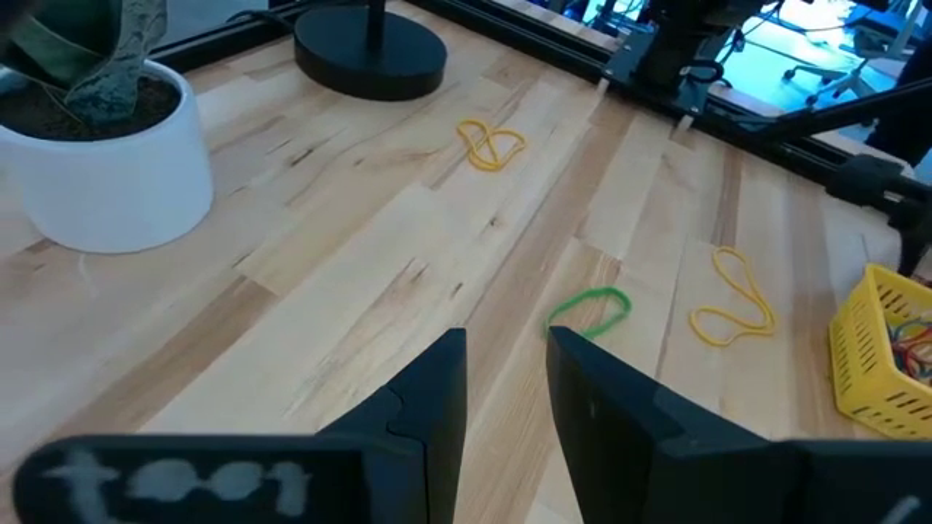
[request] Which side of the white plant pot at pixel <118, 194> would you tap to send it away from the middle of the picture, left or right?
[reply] right
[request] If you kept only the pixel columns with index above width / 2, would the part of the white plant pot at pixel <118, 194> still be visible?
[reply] no
